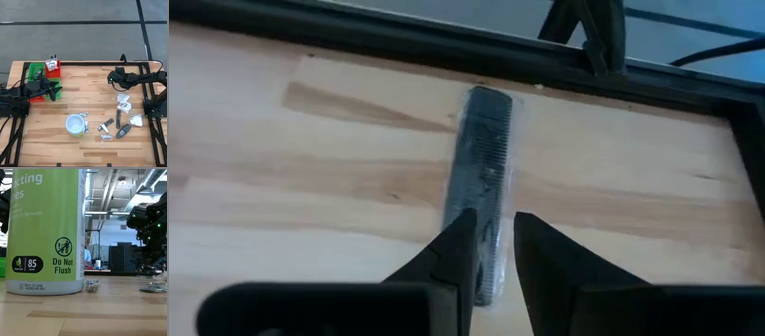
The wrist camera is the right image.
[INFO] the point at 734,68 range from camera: 20.8 cm
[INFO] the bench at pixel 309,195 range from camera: 15.5 cm
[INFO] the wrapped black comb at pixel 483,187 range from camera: 16.8 cm
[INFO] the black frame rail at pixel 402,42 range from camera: 19.4 cm
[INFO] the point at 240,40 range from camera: 18.9 cm
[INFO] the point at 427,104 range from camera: 18.7 cm
